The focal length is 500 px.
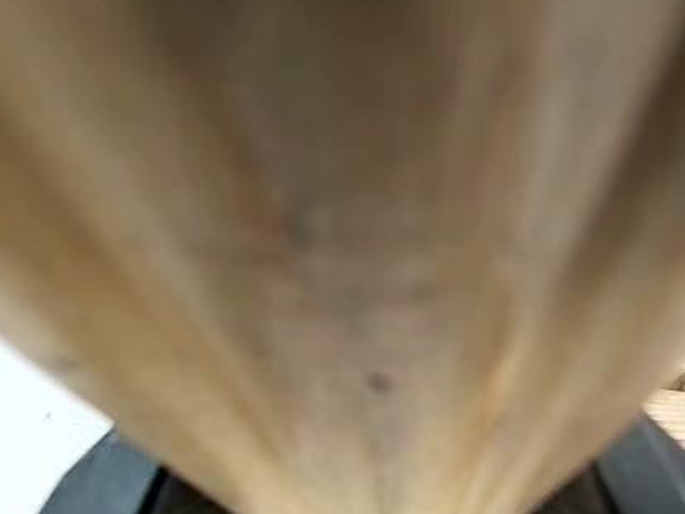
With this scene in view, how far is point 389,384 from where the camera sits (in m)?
0.05

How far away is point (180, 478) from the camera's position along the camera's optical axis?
0.06 metres

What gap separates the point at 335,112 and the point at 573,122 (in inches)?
0.69

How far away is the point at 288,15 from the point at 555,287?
3.0cm

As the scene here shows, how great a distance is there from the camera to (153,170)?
0.131 ft

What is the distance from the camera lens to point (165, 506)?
0.06 m

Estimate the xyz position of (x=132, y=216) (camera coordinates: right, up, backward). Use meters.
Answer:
(-0.016, 0.003, -0.042)

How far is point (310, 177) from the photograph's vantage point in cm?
3.9

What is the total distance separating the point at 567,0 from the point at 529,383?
0.115 feet

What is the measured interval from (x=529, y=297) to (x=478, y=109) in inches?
0.68

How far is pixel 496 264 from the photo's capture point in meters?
0.04

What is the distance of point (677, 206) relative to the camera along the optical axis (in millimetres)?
39

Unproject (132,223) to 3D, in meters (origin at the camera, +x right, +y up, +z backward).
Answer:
(-0.017, 0.003, -0.042)

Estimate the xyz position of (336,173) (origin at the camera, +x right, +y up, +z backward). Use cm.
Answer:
(0.0, 0.6, -3.9)

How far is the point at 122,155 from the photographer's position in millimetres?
40

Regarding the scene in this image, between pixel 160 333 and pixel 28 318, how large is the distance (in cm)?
1.1

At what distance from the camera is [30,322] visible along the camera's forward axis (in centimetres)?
4.7
